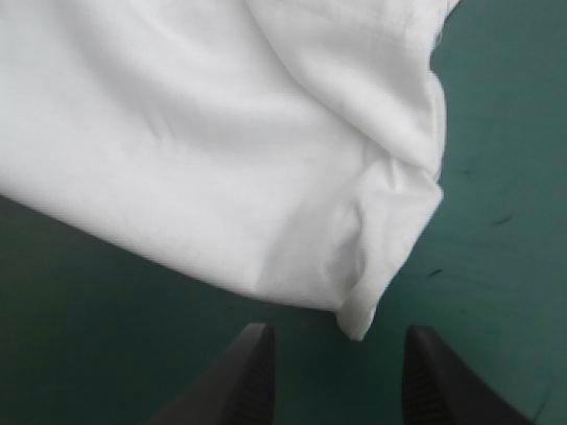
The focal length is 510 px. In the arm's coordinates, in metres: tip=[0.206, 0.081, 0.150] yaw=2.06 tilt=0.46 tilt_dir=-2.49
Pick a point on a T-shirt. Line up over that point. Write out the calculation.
T-shirt: at (209, 137)
Spot straight below the gripper: (349, 332)
Offset right in the picture: about -0.057 m
Offset up in the picture: about 0.072 m
Picture right, in the arm's axes = (cos(yaw), sin(yaw)) = (cos(2.06), sin(2.06)) = (-0.470, 0.883)
Picture up, in the arm's axes = (-sin(yaw), cos(yaw)) = (-0.883, -0.470)
Move = offset right * picture right + offset up * picture up = -0.057 * (-0.470, 0.883) + 0.072 * (-0.883, -0.470) = (-0.037, -0.084) m
New position = tip + move = (0.206, 0.081) + (-0.037, -0.084) = (0.169, -0.003) m
Distance to move = sqrt((-0.037)^2 + (-0.084)^2) = 0.092 m
Lined up before the move (within 0.02 m)? 0.092 >= 0.02, so no
